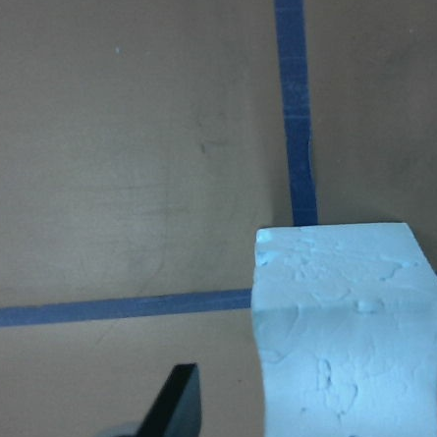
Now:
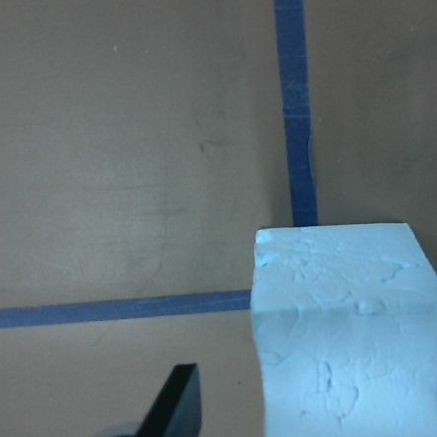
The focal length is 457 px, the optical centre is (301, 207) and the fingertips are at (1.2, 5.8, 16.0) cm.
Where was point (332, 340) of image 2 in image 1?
[332, 338]
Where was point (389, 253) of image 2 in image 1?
[388, 253]
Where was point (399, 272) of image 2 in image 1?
[398, 271]
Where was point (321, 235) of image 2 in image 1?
[321, 234]
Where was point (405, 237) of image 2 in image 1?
[404, 236]
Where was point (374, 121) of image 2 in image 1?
[371, 123]
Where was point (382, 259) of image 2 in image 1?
[381, 258]
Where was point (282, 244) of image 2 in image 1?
[282, 243]
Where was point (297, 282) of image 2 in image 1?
[297, 281]
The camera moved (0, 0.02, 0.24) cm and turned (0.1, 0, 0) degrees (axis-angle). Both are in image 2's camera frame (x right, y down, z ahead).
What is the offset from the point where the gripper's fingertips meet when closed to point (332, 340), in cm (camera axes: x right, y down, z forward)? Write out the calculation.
Same point in image 1: (332, 338)
Lens distortion: small
Without the rotation = (332, 338) rotated by (-0.1, 0, 0) degrees = (332, 339)
Disparity in y = 339 - 340 = -1 px, too small to triangulate
Estimated depth ~ 13.3 cm
Right of the camera = (x - centre x) * depth / focal length = (332 - 301) * 13.3 / 457 = 0.9 cm
Down from the camera = (y - centre y) * depth / focal length = (340 - 207) * 13.3 / 457 = 3.9 cm
Offset = (right, down, depth) - fingertips = (0.9, 3.9, 13.3) - (1.2, 5.8, 16.0) = (-0.3, -1.9, -2.7) cm
Between the fingers? no
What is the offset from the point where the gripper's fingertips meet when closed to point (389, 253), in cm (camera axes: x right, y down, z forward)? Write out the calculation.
Same point in image 1: (388, 253)
Lens distortion: small
Without the rotation = (388, 253) rotated by (-0.1, 0, 0) degrees = (388, 254)
Disparity in x = 388 - 389 = -1 px, too small to triangulate
Estimated depth ~ 15.7 cm
Right of the camera = (x - centre x) * depth / focal length = (389 - 301) * 15.7 / 457 = 3.0 cm
Down from the camera = (y - centre y) * depth / focal length = (253 - 207) * 15.7 / 457 = 1.6 cm
Offset = (right, down, depth) - fingertips = (3.0, 1.6, 15.7) - (1.2, 5.8, 16.0) = (1.8, -4.2, -0.3) cm
Between the fingers? no
